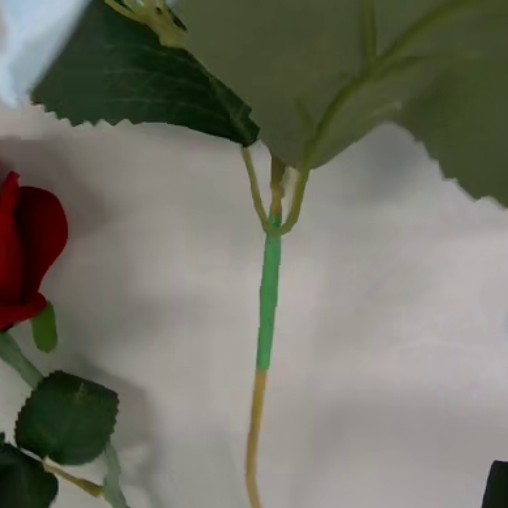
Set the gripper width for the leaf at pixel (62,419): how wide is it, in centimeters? approx. 3.1 cm
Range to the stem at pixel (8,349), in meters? approx. 0.170 m
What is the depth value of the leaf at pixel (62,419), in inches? approx. 6.9 in
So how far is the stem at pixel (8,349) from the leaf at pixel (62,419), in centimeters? approx. 3.1 cm
